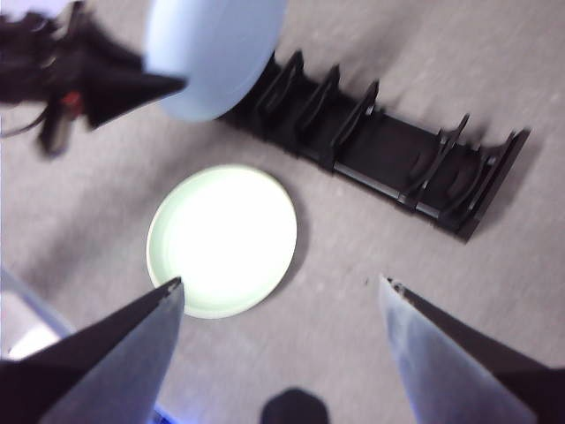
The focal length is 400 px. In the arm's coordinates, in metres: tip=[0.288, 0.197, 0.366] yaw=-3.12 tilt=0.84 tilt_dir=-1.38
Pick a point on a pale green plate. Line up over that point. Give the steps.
Pale green plate: at (222, 231)
Spot straight below the gripper: (343, 368)
Offset right in the image: about -0.151 m
Offset up in the image: about 0.172 m
Image right, in the arm's axes = (cos(yaw), sin(yaw)) = (cos(-3.12), sin(-3.12)) = (-1.000, -0.022)
Image up, in the arm's axes = (-sin(yaw), cos(yaw)) = (0.022, -1.000)
Move = offset right * image right + offset up * image up = -0.151 * (-1.000, -0.022) + 0.172 * (0.022, -1.000) = (0.155, -0.169) m
Target = tip + move = (0.288, 0.197) + (0.155, -0.169) = (0.443, 0.028) m
Distance to move = sqrt(0.155^2 + (-0.169)^2) = 0.229 m
Lined up before moving (within 0.02 m)? 0.229 >= 0.02, so no
